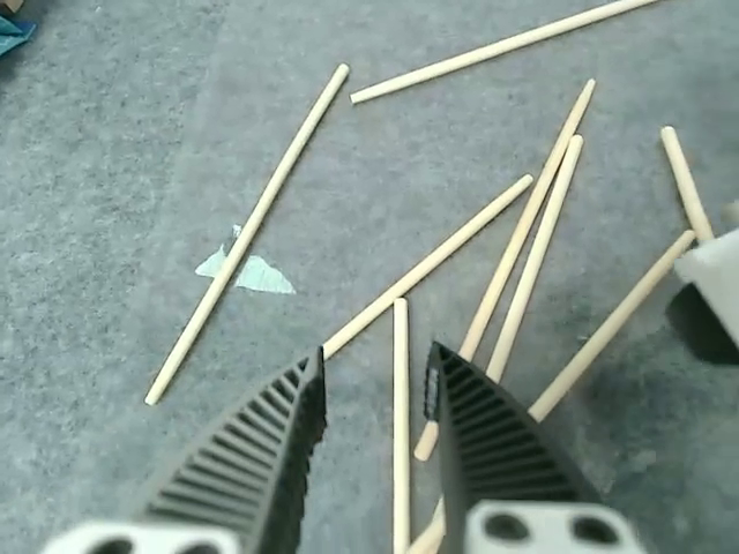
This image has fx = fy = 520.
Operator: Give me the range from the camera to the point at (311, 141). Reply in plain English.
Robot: From where the picture was taken, the point at (311, 141) is about 26.6 cm away.
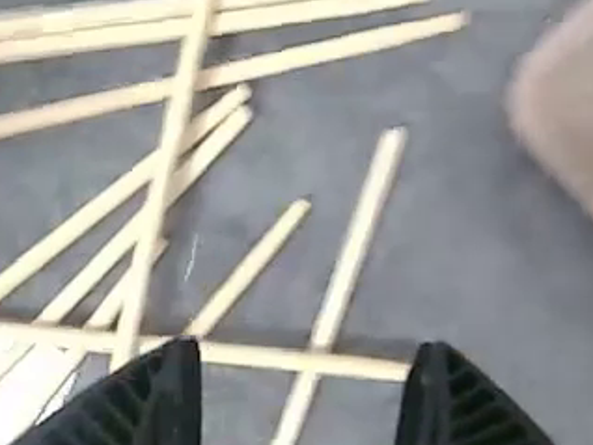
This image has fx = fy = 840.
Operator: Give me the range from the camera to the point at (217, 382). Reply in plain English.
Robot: From where the picture was taken, the point at (217, 382) is about 24.2 cm away.
